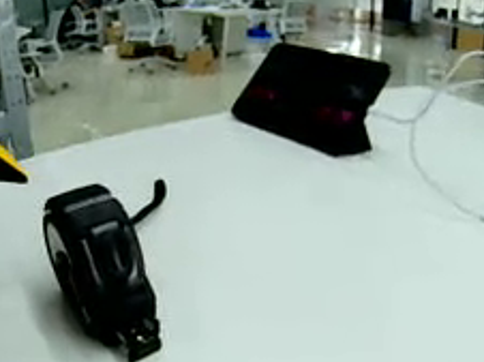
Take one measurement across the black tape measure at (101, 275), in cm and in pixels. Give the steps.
Physical size ≈ 9.3 cm
Edge pixels: (99, 340), (105, 190)
Size in pixels = √((105 − 99)² + (340 − 190)²) = 150 px
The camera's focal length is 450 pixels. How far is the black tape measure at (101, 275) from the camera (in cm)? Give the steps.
Depth = focal length × physical size ÷ size in pixels = 450 × 9.3 ÷ 150 = 27.9 cm
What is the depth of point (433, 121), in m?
0.649
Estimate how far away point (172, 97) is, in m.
3.284
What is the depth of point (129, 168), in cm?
51.6
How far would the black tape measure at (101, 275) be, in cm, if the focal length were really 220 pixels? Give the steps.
Depth = focal length × physical size ÷ size in pixels = 220 × 9.3 ÷ 150 = 13.6 cm
